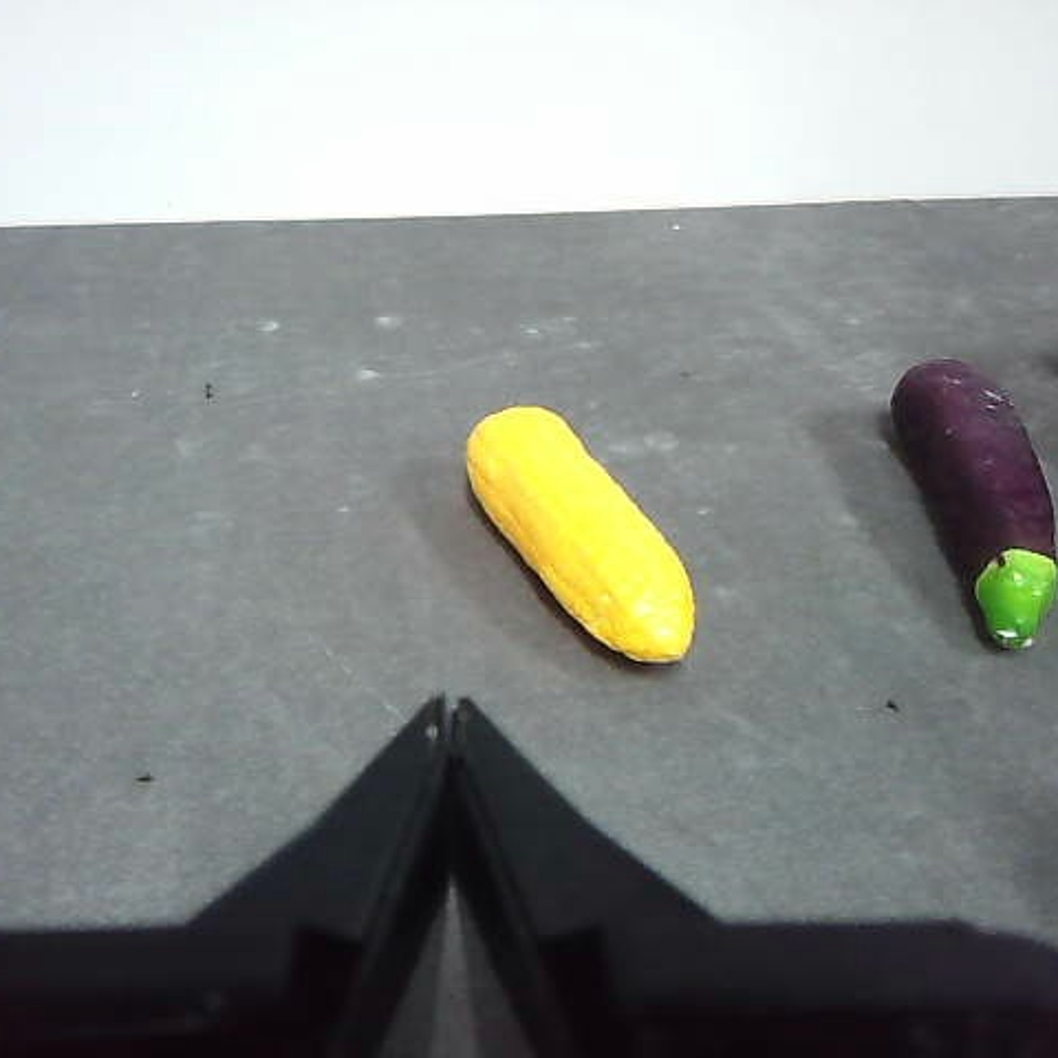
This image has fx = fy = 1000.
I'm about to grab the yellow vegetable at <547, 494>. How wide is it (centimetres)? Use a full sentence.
In reality, the yellow vegetable at <547, 494> is 4.0 cm wide.
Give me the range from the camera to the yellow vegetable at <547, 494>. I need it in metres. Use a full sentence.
The distance from the camera to the yellow vegetable at <547, 494> is 0.337 m.
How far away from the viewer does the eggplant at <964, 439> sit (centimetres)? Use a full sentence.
The depth of the eggplant at <964, 439> is 37.7 cm.
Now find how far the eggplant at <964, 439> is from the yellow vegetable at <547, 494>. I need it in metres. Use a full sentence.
The direct distance between the yellow vegetable at <547, 494> and the eggplant at <964, 439> works out to 0.166 m.
